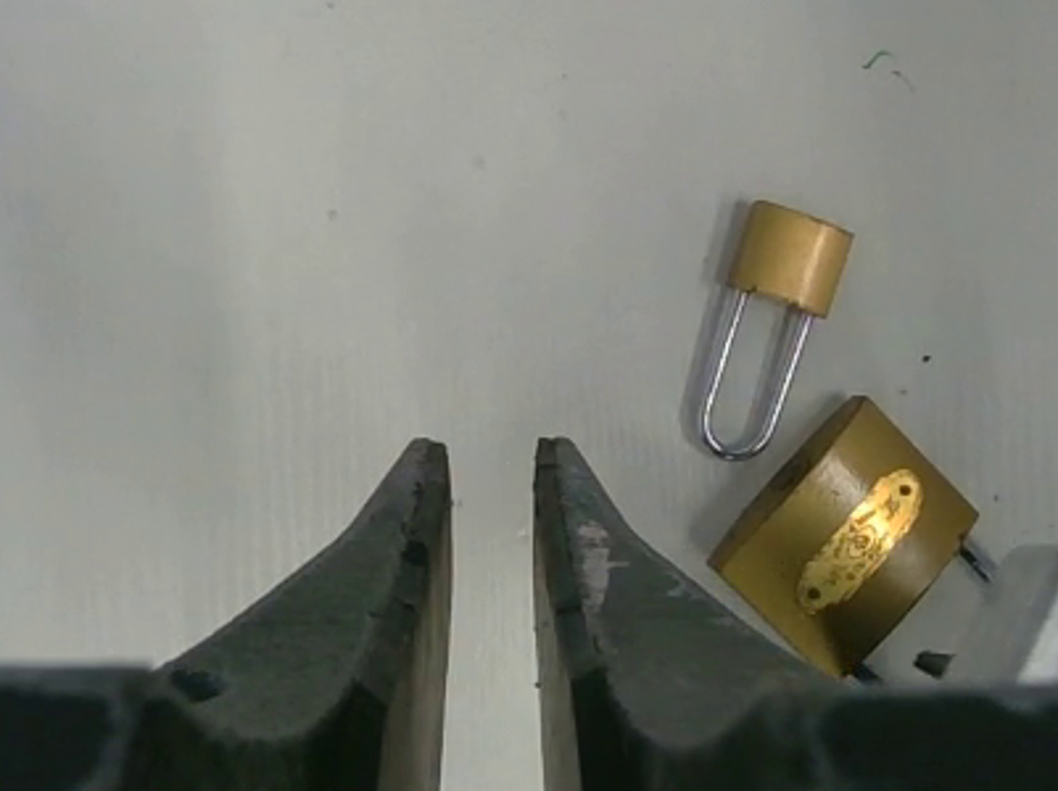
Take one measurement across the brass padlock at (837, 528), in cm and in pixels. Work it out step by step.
Physical span ≈ 5.3 cm
Opposite edges: (777, 472), (914, 600)
Apparent span = √((914 − 777)² + (600 − 472)²) = 187 px
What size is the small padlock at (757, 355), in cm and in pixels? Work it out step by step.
Physical span ≈ 7.2 cm
Opposite edges: (723, 458), (804, 218)
Apparent span = √((804 − 723)² + (458 − 218)²) = 253 px
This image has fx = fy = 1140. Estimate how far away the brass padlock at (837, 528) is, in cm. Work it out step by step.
Depth = focal length × physical span / apparent span = 1140 × 5.3 / 187 = 32.3 cm
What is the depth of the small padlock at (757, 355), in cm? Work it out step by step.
Depth = focal length × physical span / apparent span = 1140 × 7.2 / 253 = 32.4 cm
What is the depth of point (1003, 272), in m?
0.346
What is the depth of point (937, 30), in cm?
34.4
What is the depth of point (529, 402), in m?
0.321
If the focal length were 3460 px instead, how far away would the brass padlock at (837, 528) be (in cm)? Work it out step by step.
Depth = focal length × physical span / apparent span = 3460 × 5.3 / 187 = 98.1 cm
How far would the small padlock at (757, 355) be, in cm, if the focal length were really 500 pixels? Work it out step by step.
Depth = focal length × physical span / apparent span = 500 × 7.2 / 253 = 14.2 cm
